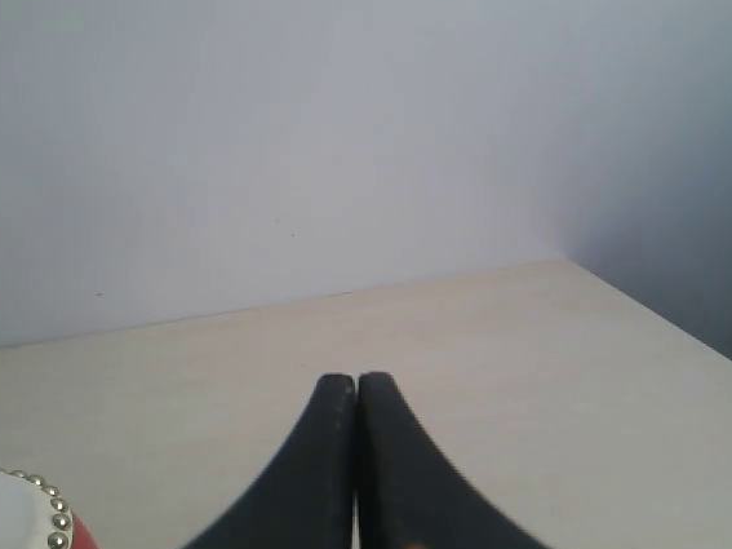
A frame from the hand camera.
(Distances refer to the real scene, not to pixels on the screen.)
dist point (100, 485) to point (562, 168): 491 millimetres
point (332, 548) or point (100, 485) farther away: point (100, 485)
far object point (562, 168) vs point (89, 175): point (562, 168)
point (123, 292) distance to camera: 589 millimetres
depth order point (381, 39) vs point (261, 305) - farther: point (261, 305)
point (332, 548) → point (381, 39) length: 505 millimetres
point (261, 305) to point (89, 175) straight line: 203 millimetres
